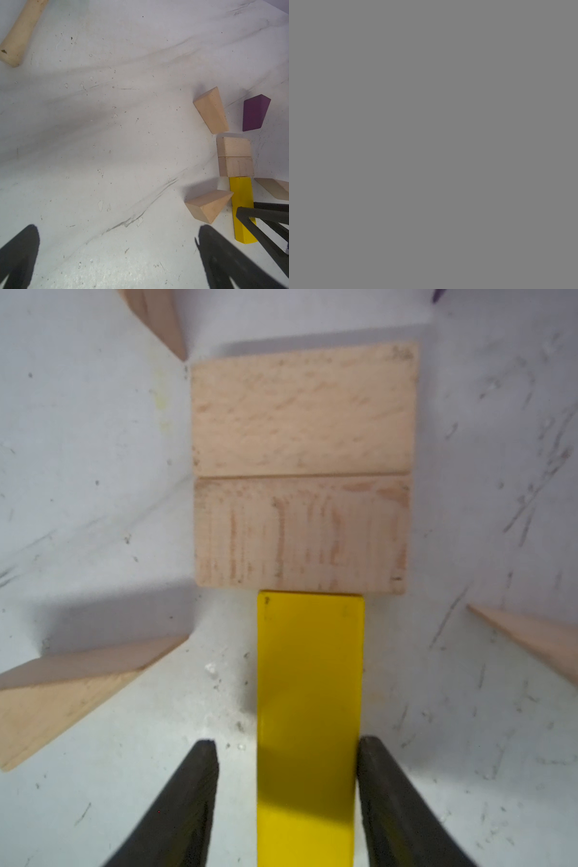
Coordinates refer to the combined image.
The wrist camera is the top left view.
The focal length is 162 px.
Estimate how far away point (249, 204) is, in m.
0.253
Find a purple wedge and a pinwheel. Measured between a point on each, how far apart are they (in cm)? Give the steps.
Purple wedge: at (256, 112), depth: about 27.7 cm
Pinwheel: at (235, 160), depth: about 25.6 cm
Gap across the image: about 9.0 cm
Depth gap = 27.7 - 25.6 = 2.1 cm
Total distance = sqrt(gap across the image^2 + depth gap^2) = sqrt(9.0^2 + 2.1^2) = 9.2 cm
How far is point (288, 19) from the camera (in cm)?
40.2
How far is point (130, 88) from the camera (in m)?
0.229
